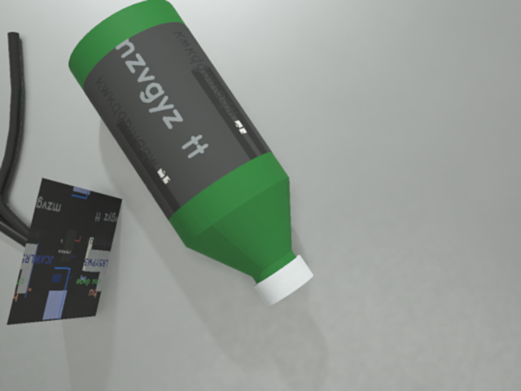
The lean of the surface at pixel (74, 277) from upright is 16°.
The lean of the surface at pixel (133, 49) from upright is 88°.
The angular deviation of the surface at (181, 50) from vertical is 48°.
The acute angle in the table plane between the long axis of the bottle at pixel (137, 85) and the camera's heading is 33°.
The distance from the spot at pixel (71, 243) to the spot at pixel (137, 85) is 0.091 m.
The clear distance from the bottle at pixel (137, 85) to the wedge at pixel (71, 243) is 0.025 m.
